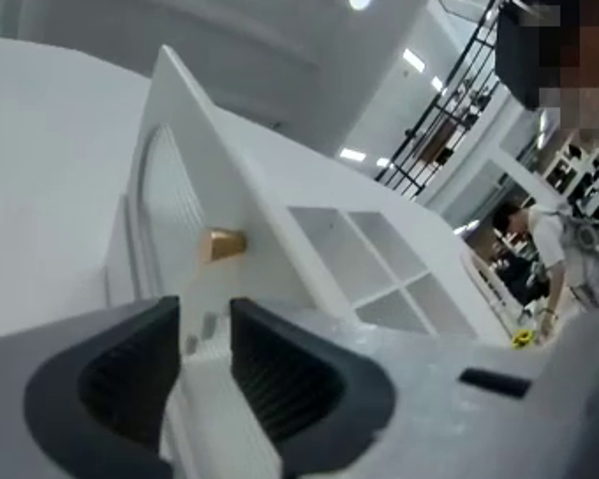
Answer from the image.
(1) Is it the spot at pixel (358,43) or the spot at pixel (2,92) that's closer to the camera?
[A] the spot at pixel (2,92)
[B] the spot at pixel (358,43)
Solution: A
(2) Could you check which is nearer to the camera, the spot at pixel (310,51) or the spot at pixel (400,124)?
[A] the spot at pixel (400,124)
[B] the spot at pixel (310,51)
Solution: B
(3) Give me the range from the camera to the spot at pixel (444,90).
[A] 825 cm
[B] 130 cm
[C] 445 cm
[D] 241 cm
Solution: C
